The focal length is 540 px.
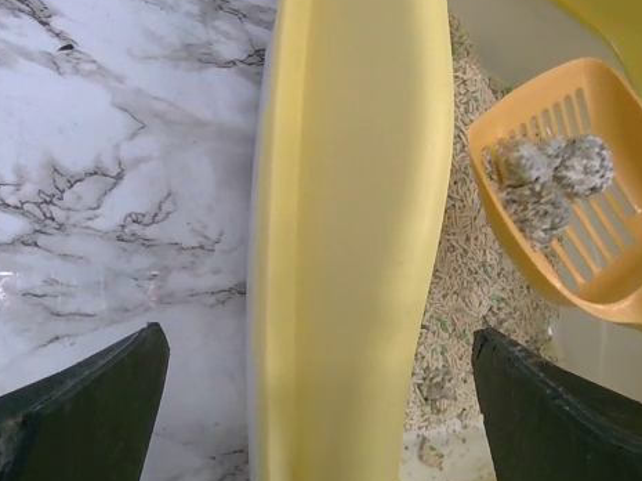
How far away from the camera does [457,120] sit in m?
0.345

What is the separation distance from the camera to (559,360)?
1.248 feet

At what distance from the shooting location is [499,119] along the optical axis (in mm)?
245

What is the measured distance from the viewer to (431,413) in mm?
318

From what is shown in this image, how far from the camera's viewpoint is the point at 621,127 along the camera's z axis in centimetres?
25.6

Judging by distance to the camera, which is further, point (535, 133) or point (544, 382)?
point (535, 133)

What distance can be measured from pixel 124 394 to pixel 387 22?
5.70 inches

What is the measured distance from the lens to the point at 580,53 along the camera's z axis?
1.200ft

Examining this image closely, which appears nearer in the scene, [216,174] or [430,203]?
[430,203]

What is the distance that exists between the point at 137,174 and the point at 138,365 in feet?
0.512

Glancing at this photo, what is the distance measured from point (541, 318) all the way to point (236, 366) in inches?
8.94

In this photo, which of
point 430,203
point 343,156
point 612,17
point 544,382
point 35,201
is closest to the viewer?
point 544,382

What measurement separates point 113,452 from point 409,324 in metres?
0.095

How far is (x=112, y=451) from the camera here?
11.4cm

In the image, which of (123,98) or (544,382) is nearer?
(544,382)

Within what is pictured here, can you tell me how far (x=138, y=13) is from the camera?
0.935ft

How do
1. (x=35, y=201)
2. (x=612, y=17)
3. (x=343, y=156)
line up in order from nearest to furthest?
(x=343, y=156)
(x=35, y=201)
(x=612, y=17)

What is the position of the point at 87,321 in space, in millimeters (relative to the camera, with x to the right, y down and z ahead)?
(-103, 36, 241)

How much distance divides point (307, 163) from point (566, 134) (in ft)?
0.430

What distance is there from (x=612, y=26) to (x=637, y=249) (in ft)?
0.547

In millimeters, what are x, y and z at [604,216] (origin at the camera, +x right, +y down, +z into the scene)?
(131, -11, 246)

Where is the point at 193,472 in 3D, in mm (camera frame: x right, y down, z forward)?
(-60, 109, 249)

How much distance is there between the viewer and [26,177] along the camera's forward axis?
0.242m
